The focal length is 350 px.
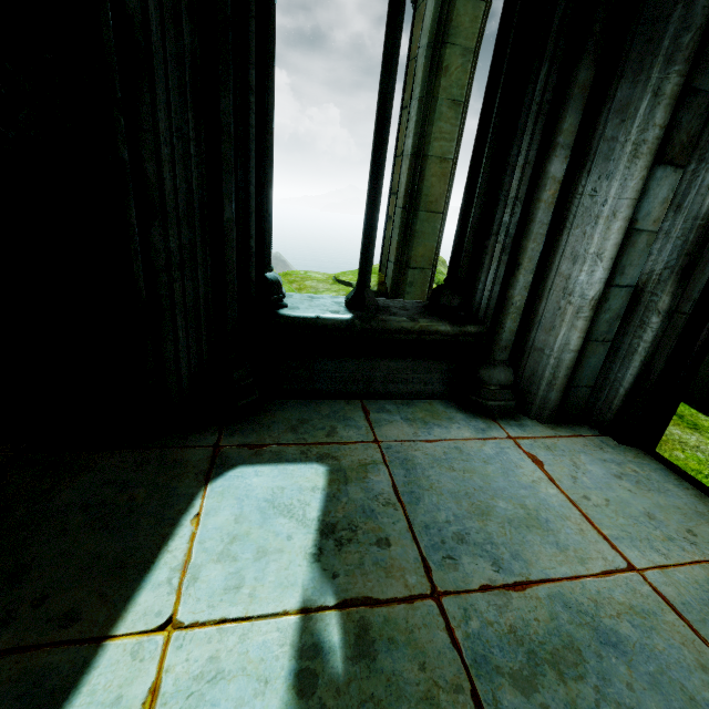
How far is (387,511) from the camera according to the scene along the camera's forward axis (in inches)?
78.0

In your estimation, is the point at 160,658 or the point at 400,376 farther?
the point at 400,376

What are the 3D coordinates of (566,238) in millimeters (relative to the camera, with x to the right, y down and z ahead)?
(1560, -851, 2607)

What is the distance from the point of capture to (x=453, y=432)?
2.77 m

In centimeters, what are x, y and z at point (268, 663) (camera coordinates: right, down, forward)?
(-31, 112, 128)

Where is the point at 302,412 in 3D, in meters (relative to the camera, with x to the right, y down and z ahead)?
(-0.41, 0.46, 2.80)

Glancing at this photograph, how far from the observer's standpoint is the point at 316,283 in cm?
799

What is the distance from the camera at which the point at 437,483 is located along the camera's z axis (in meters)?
2.23

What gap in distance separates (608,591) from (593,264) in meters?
2.05

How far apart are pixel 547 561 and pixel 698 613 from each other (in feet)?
2.11

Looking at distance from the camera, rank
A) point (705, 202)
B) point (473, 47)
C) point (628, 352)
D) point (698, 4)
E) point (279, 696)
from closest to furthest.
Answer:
point (279, 696)
point (698, 4)
point (705, 202)
point (628, 352)
point (473, 47)

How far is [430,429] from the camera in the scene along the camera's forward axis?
109 inches

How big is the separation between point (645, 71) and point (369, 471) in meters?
2.99

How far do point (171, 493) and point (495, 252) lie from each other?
280cm

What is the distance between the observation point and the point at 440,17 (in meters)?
5.42

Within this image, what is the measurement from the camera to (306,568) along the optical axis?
162 centimetres

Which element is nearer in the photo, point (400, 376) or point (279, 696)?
point (279, 696)

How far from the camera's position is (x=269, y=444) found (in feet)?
7.86

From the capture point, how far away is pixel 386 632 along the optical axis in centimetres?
142

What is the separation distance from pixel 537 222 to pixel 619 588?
2.29 metres

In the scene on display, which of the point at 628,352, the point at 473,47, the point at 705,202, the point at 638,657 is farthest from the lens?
the point at 473,47

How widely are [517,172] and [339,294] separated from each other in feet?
16.1

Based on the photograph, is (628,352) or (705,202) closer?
(705,202)
